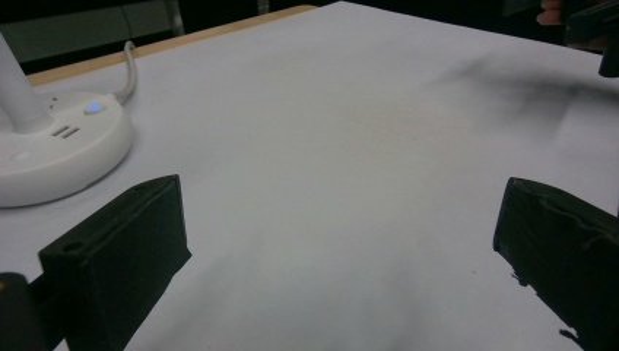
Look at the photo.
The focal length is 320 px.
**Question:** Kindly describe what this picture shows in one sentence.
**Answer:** The picture shows a largely empty white tabletop seen between two dark gripper fingers, with a round white base and its cable at the left and part of a hand near a dark object at the upper right.

**Question:** Find how much deeper pixel (558, 69) is than pixel (259, 108) in this image.
**Answer:** 10.2 centimetres

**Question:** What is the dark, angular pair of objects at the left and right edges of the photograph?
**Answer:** The gripper's fingers

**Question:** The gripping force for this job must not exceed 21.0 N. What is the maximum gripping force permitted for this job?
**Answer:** 21.0 N

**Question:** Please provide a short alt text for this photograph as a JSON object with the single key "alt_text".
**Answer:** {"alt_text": "Two dark gripper fingers above a white tabletop, with a round white base and cable at the left."}

**Question:** distance from camera to the small blue light at (92, 108)?
**Answer:** 24.4 centimetres

**Question:** Distance, the small blue light at (92, 108) to pixel (558, 69)?
**Answer:** 53.5 centimetres

